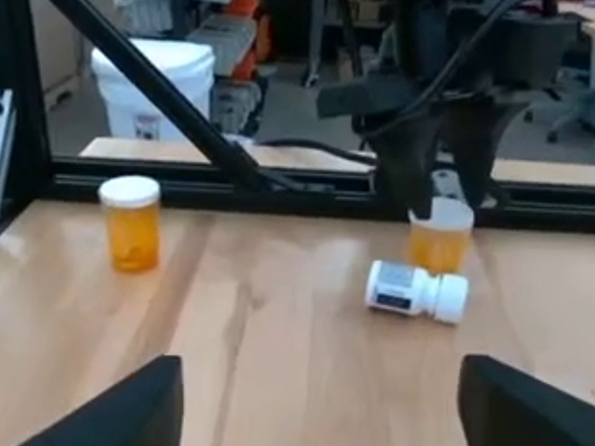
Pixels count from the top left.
If the white bottle at x=404, y=290 were nudged slightly rightward in the image, would it get farther sideways from the white cap at x=126, y=192? Answer: yes
Which half of the photo, left or right, would you crop off to get rid of the white bottle at x=404, y=290? Answer: right
Suppose the planner flips the frame vertically. Which side, right or left, holds the white cap at x=126, y=192? Answer: left
